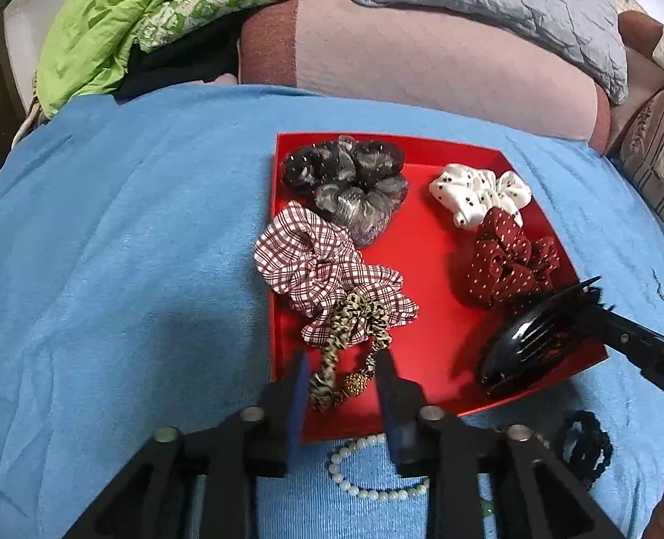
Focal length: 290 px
The camera sees the red tray at (430, 298) at a depth of nineteen centimetres.
The extra depth of the pink cushion at (440, 63) over the surface at (156, 308) is eighteen centimetres.
From the lens, the surface at (413, 211) is about twenty-four centimetres away.
The depth of the blue towel at (109, 251) is nineteen centimetres.
From the camera, the grey scrunchie at (345, 181) is more distant than the surface at (511, 357) by six centimetres.
The surface at (273, 528) is at a depth of eleven centimetres.
The distance between the lens and the surface at (152, 243) is twenty centimetres.
The range from the camera to the surface at (448, 243) is twenty-two centimetres.
